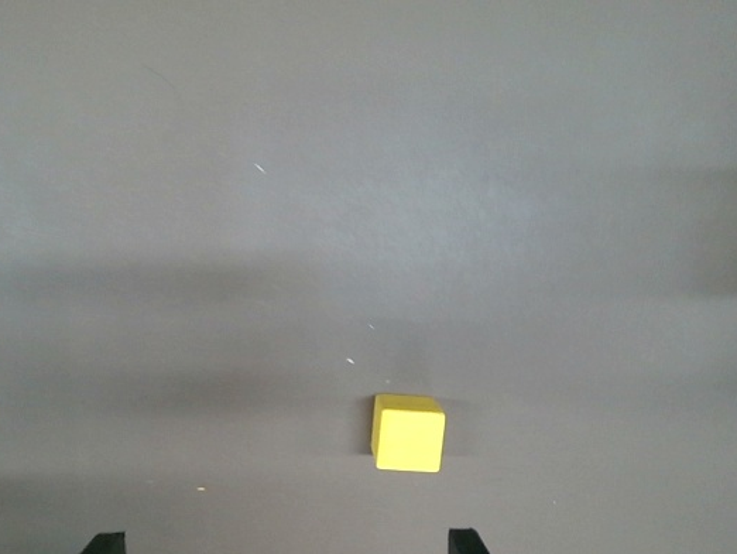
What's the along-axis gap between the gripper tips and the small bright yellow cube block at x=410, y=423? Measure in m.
0.250
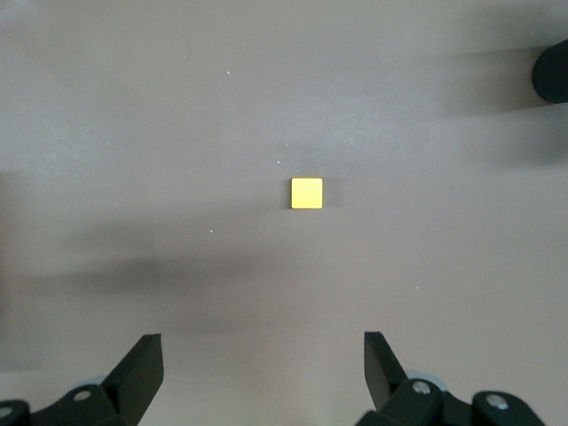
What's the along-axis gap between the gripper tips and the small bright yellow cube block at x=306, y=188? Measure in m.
0.404
